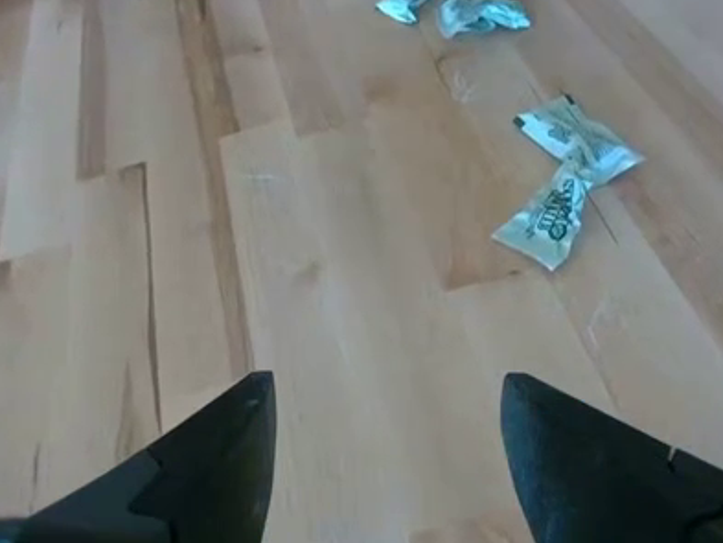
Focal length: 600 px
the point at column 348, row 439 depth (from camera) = 229 mm
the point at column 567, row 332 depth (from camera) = 242 mm
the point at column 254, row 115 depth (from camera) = 348 mm
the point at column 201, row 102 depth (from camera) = 363 mm
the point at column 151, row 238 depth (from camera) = 305 mm
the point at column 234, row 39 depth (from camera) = 395 mm
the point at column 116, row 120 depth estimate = 366 mm
